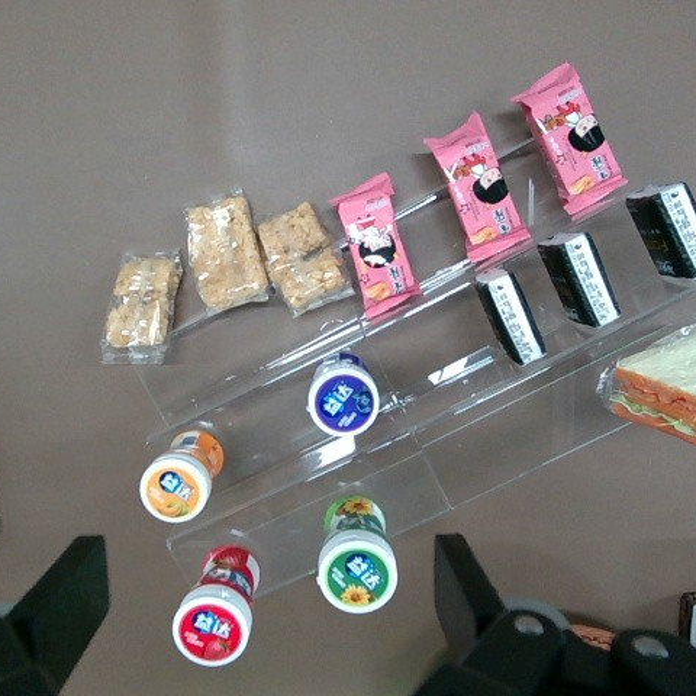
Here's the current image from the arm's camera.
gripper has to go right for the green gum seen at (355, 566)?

yes

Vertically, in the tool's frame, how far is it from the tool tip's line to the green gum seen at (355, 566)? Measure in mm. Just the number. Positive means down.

126

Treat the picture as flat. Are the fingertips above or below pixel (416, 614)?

above

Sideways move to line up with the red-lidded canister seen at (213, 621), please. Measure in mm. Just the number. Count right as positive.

-61

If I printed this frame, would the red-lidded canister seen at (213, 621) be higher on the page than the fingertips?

no

